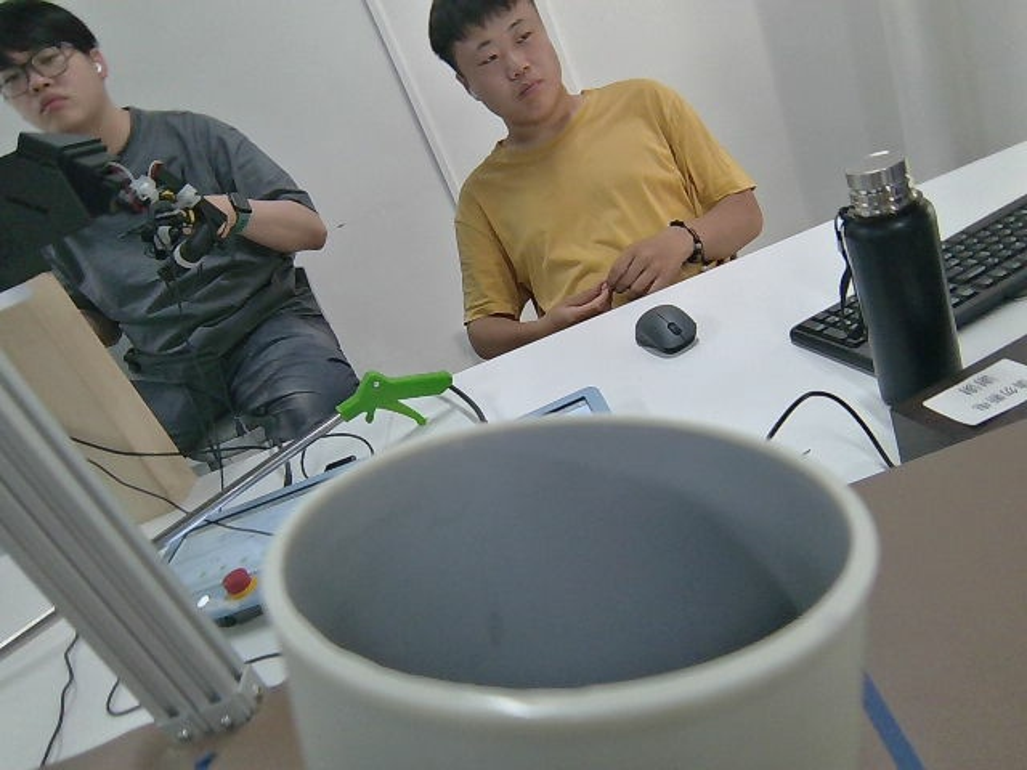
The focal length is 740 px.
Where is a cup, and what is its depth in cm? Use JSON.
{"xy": [597, 592], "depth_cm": 14.9}
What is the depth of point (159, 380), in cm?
145.9
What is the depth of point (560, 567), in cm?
14.9
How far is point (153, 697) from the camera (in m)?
0.50
